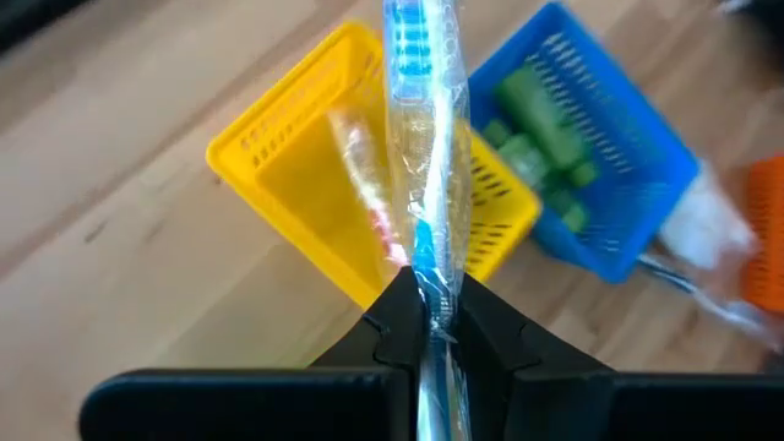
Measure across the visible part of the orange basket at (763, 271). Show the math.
Real size ≈ 12.5 cm
Opposite edges: (763, 162), (763, 308)
Apparent size = 308 - 162 = 146 px
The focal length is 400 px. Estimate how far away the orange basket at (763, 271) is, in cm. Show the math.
Distance = focal length · real size / apparent size = 400 · 12.5 / 146 = 34.2 cm
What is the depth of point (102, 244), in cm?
22.5
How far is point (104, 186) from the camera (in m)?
0.23
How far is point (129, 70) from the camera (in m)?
0.24
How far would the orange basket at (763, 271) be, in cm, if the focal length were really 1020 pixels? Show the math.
Distance = focal length · real size / apparent size = 1020 · 12.5 / 146 = 87.3 cm
